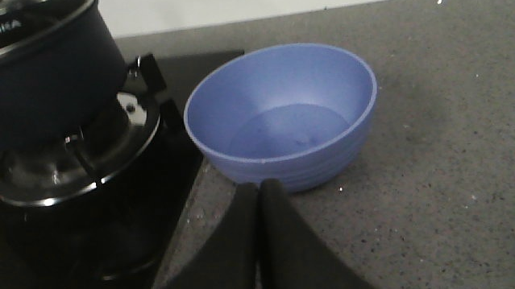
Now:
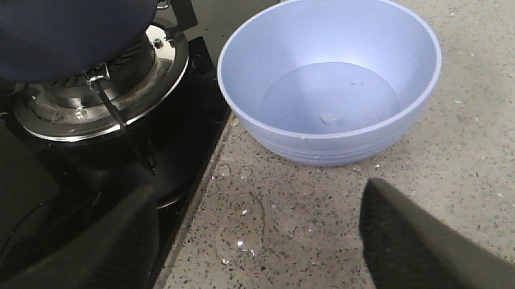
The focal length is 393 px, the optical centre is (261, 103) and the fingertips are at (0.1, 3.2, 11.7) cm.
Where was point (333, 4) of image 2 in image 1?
[283, 54]
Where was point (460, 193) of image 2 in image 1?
[417, 203]
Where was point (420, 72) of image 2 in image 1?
[364, 101]
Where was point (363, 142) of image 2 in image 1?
[317, 160]
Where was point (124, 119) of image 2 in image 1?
[100, 177]
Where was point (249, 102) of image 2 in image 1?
[217, 146]
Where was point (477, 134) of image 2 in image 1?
[426, 150]
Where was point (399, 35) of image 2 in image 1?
[343, 73]
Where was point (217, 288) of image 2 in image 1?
out of view
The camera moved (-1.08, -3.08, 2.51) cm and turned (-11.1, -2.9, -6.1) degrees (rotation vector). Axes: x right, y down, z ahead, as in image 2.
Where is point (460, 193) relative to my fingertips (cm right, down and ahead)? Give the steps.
Same point in image 1: (417, 203)
Lens distortion: small
With the camera's turn undone = (417, 203) rotated by (11.1, 2.9, 6.1) degrees = (427, 143)
Shift in y = 143 - 193 = -50 px
Pixels from centre = 143 - 103 = 40 px
Depth = (focal length × move down - pixels from centre × move ahead) / shift = (393 × (-3.08) - 40 × 2.51) / (-50) = (-1210.44 - 100.4) / (-50) = -1310.84 / (-50) = 26.2 cm
Right of the camera ≈ 13.1 cm
Down from the camera ≈ 5.9 cm
From the fingertips = (right, down, depth) - fingertips = (13.1, 5.9, 26.2) - (0.1, 3.2, 11.7) = (13.0, 2.7, 14.5) cm
Between the fingers? no
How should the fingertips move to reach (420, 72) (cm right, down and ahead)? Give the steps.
Same point in image 1: (364, 101)
Lens distortion: small
With the camera's turn undone = (364, 101) rotated by (11.1, 2.9, 6.1) degrees = (391, 36)
Shift in y = 36 - 72 = -36 px
Pixels from centre = 36 - 103 = -67 px
Depth = (focal length × move down - pixels from centre × move ahead) / shift = (393 × (-3.08) - (-67) × 2.51) / (-36) = (-1210.44 - (-168.17)) / (-36) = -1042.27 / (-36) = 29.0 cm
Right of the camera = (x - centre x) × depth / focal length = (420 - 261) × 29.0 / 393 = 11.7 cm
Down from the camera = (y - centre y) × depth / focal length = (72 - 103) × 29.0 / 393 = -2.3 cm
From the fingertips = (right, down, depth) - fingertips = (11.7, -2.3, 29.0) - (0.1, 3.2, 11.7) = (11.6, -5.5, 17.3) cm
Between the fingers? no
